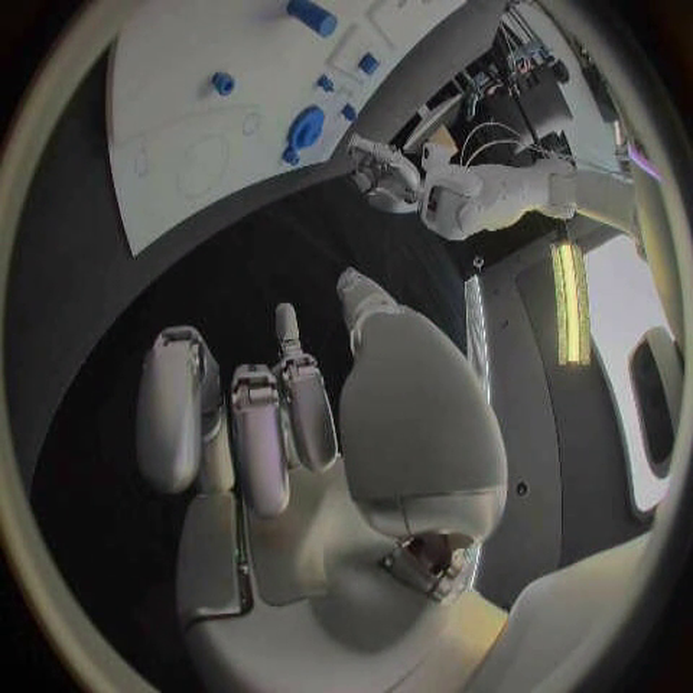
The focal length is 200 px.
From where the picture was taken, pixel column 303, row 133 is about 206 mm away.
